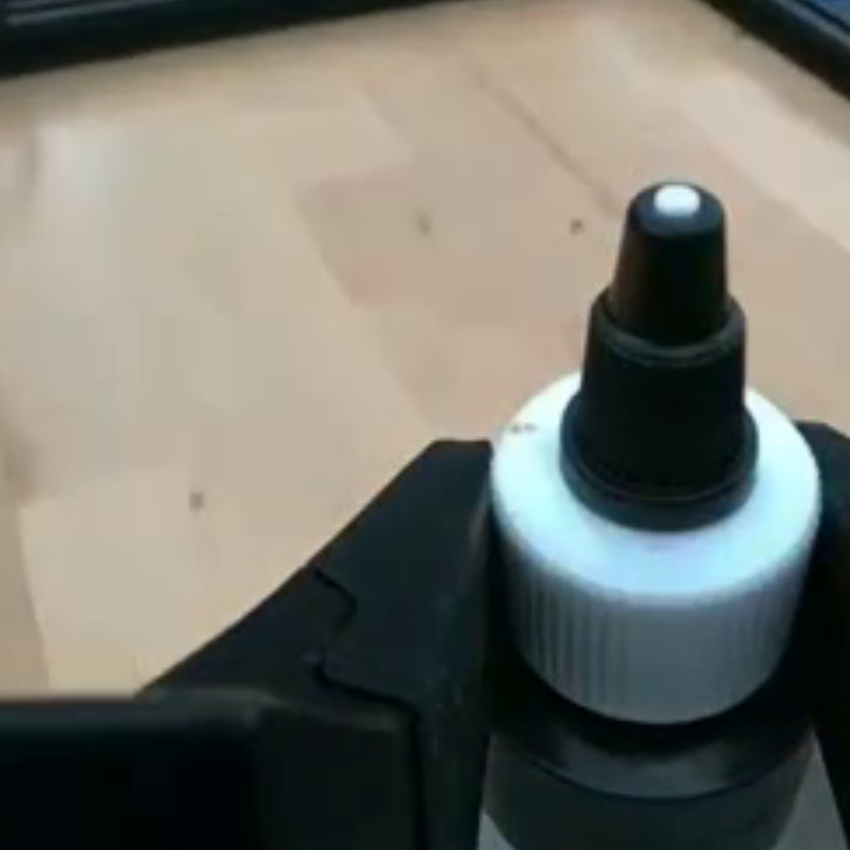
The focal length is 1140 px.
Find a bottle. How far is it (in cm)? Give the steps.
Pixel: (652, 459)
Opposite edges: (500, 537), (811, 548)
Span in the image = sqrt((811 - 500)^2 + (548 - 537)^2) = 311 px
Physical span ≈ 2.3 cm
Distance from the camera = focal length * physical span / span in the image = 1140 * 2.3 / 311 = 8.4 cm
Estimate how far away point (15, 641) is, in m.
0.22
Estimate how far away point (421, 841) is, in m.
0.07
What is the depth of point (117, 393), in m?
0.28
